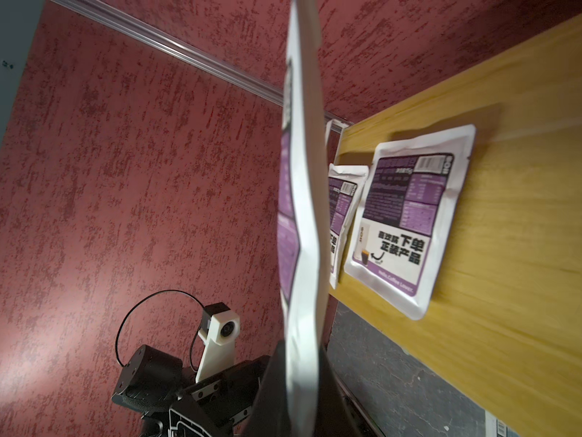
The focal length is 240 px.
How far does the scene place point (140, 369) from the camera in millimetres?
322

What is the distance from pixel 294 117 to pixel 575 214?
13.6 centimetres

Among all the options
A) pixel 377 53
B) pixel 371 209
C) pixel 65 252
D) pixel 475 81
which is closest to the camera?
pixel 475 81

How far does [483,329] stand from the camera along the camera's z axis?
5.17 inches

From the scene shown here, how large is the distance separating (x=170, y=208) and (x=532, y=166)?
738 mm

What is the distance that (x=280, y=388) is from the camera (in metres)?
0.070

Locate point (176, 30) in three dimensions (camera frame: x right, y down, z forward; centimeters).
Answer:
(-28.4, -43.8, 60.7)

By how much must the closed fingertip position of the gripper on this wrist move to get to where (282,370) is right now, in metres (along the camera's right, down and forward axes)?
(-0.005, -0.006, -0.020)

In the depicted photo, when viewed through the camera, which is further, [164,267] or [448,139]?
[164,267]

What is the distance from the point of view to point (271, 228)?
0.801m

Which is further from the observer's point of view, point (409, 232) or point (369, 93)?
point (369, 93)

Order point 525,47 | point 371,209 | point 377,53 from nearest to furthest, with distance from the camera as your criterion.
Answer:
1. point 525,47
2. point 371,209
3. point 377,53

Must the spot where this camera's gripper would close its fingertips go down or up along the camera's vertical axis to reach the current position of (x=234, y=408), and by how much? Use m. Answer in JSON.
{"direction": "down", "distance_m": 0.180}

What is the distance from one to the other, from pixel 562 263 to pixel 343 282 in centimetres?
17.0

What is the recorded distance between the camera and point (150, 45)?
0.647 meters

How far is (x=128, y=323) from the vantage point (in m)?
0.689

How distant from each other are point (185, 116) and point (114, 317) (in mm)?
546

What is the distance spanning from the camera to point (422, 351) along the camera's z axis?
162 millimetres

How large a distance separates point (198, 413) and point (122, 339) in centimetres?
57.7

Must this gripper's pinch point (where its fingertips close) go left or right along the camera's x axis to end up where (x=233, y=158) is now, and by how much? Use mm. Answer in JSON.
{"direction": "left", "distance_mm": 176}

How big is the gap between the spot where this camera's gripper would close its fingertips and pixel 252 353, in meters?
0.812

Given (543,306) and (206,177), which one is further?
(206,177)

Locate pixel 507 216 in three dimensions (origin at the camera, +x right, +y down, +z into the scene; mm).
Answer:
(120, -1, 132)

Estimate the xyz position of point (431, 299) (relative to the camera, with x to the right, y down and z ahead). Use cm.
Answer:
(9.5, 5.1, 16.3)

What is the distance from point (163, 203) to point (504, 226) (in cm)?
73.2

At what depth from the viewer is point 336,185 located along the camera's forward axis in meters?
0.290

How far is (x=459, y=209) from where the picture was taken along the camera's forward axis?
159mm
